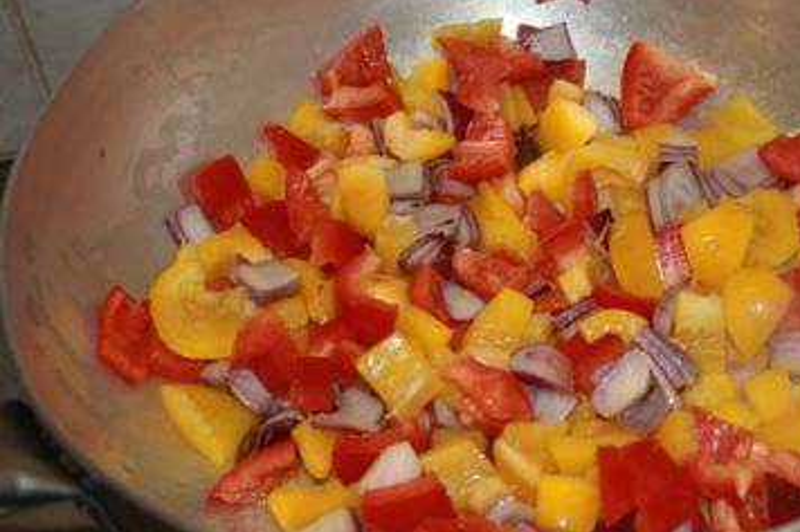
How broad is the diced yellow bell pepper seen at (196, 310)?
3.0 centimeters.
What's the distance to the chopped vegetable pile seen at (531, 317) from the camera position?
67.3 centimeters.
